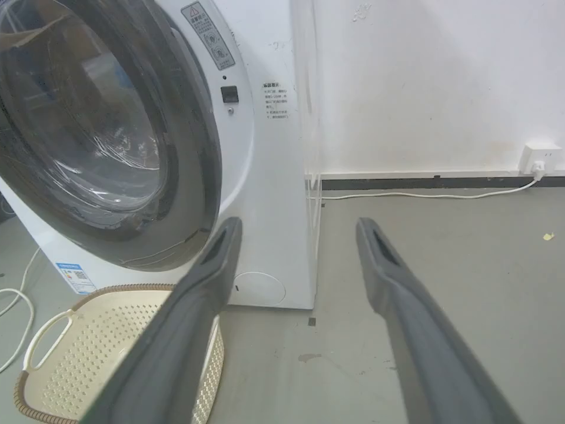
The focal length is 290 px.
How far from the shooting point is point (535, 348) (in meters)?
0.52

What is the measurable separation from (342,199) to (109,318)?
0.76 metres

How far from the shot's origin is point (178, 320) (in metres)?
0.07

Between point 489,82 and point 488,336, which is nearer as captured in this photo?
point 488,336

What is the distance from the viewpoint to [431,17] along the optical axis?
72.4 centimetres

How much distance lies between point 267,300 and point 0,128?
22.30 inches

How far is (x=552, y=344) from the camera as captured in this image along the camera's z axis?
20.61 inches

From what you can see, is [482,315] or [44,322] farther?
[44,322]

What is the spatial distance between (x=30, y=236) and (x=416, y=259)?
1.32 m

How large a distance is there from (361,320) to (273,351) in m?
0.20

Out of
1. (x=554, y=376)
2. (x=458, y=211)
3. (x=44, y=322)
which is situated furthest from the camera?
(x=458, y=211)

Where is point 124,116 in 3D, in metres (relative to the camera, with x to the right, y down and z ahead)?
(-0.262, -0.159, 0.478)

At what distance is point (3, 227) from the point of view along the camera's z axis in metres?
1.14

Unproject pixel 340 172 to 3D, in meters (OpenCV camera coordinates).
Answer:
(0.207, -0.142, 1.023)

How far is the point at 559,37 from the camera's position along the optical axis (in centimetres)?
69.6

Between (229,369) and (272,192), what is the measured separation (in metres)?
0.38

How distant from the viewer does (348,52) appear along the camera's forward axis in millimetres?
806

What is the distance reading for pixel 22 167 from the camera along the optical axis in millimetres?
487

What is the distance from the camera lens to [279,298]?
0.62 meters

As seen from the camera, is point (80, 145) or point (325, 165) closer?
point (80, 145)

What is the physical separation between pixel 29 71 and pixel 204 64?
0.30 metres

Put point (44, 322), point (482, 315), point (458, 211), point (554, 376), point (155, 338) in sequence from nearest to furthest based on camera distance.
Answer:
point (155, 338) → point (554, 376) → point (482, 315) → point (44, 322) → point (458, 211)

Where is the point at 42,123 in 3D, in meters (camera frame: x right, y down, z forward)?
(-0.412, -0.152, 0.488)
